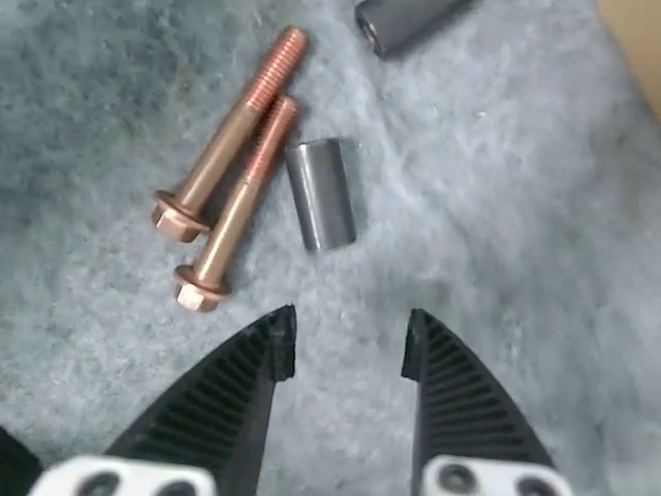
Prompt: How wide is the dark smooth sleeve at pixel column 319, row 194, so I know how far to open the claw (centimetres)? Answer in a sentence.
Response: The true width of the dark smooth sleeve at pixel column 319, row 194 is 1.8 centimetres.

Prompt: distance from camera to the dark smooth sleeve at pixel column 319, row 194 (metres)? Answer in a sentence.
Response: Looking through the camera, the dark smooth sleeve at pixel column 319, row 194 is about 0.149 metres away.

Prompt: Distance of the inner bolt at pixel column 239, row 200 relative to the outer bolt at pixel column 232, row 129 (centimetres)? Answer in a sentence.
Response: The outer bolt at pixel column 232, row 129 and the inner bolt at pixel column 239, row 200 are 2.3 centimetres apart.

